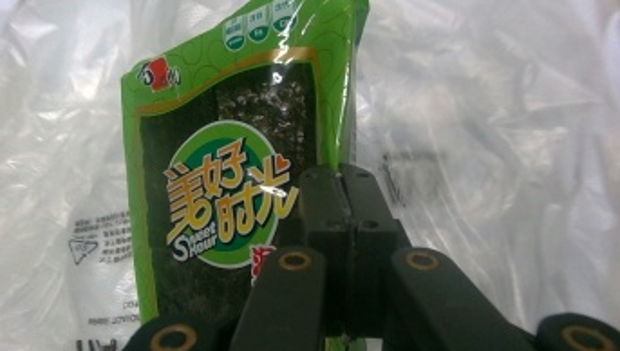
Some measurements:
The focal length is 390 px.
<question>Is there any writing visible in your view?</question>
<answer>Yes, there is.</answer>
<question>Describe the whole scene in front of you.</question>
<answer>A green packet with Chinese lettering and the words "Sweet Hour" stands upright behind my dark gripper fingers, which reach in from the bottom of the view. The packet shows a dark, seaweed-like sheet on its front. Behind it is crinkled, translucent whitish plastic with some faint printing on it.</answer>
<question>Please report the distance between the lens and the green snack packet seen at (226, 167). (in m)</question>
<answer>0.126 meters</answer>
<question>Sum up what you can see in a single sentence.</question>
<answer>My dark gripper is at a green snack packet with yellow Chinese characters, set against crinkled whitish plastic.</answer>
<question>Along the viewing direction, how far away is pixel (322, 118)? (in m)</question>
<answer>0.112 meters</answer>
